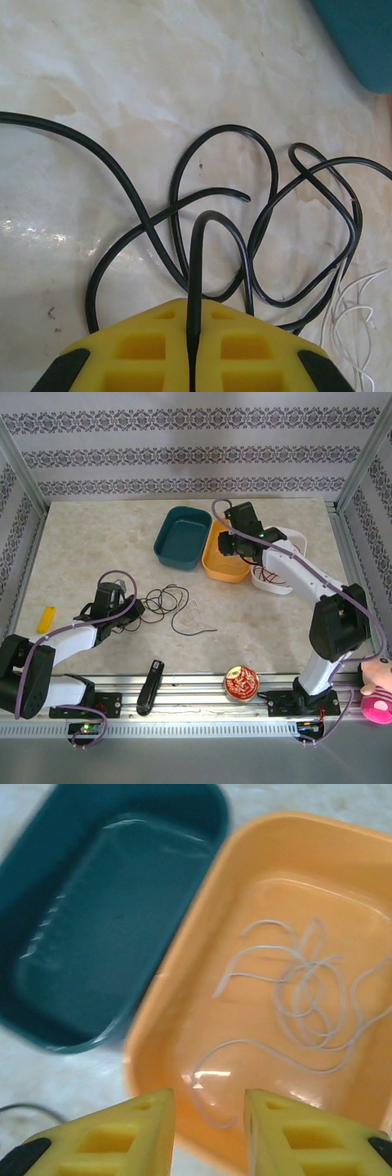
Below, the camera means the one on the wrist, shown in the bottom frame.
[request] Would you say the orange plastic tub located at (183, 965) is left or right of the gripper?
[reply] left
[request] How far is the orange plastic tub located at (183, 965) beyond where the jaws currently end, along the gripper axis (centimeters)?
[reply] roughly 15.1 cm
